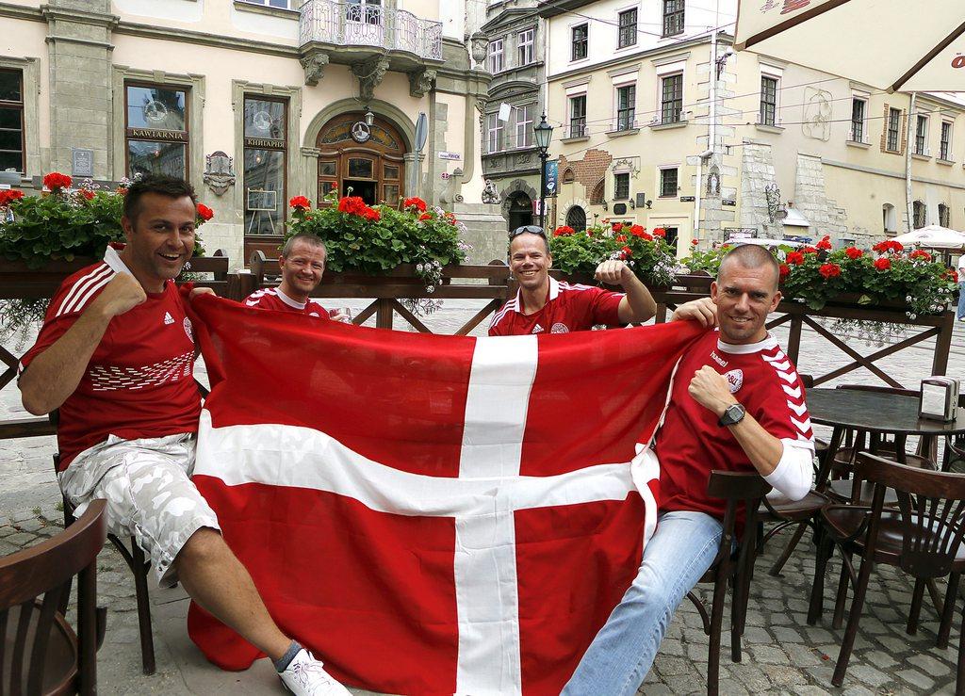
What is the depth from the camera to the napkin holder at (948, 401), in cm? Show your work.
Edge pixels: (944, 375), (944, 421)
Actual size across the view ≈ 23.3 cm
Size in the image = 421 − 375 = 46 px
Focal length ≈ 760 px
Depth = focal length × actual size ÷ size in the image = 760 × 23.3 ÷ 46 = 385.0 cm
